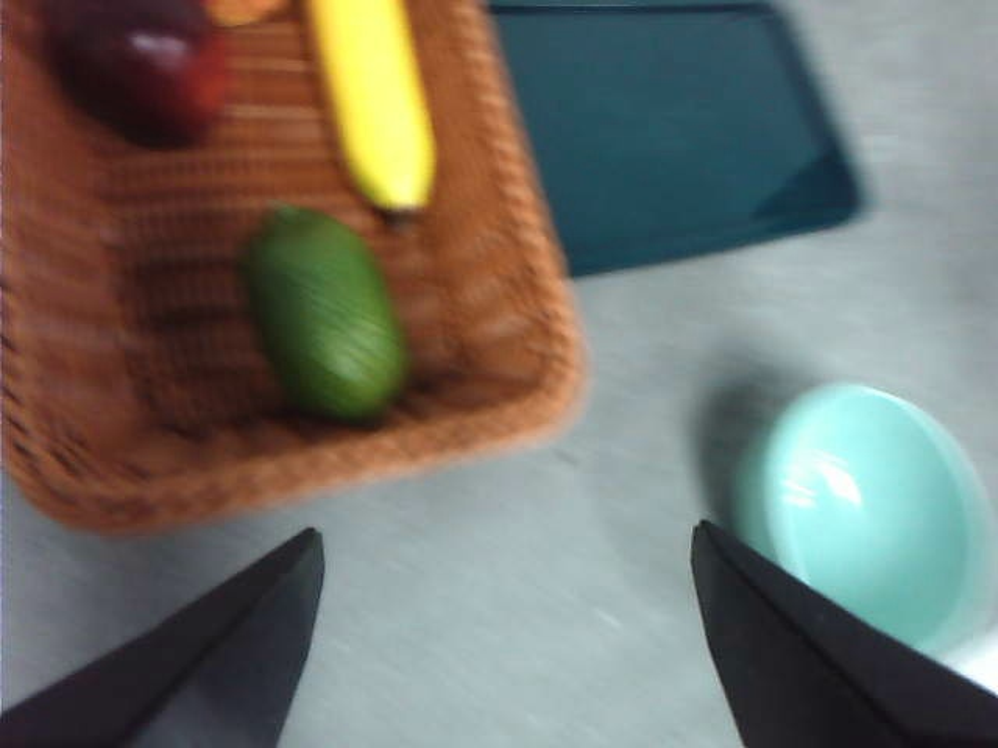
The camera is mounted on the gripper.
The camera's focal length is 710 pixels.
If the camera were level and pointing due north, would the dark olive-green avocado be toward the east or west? west
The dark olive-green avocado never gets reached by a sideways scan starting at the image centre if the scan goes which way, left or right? right
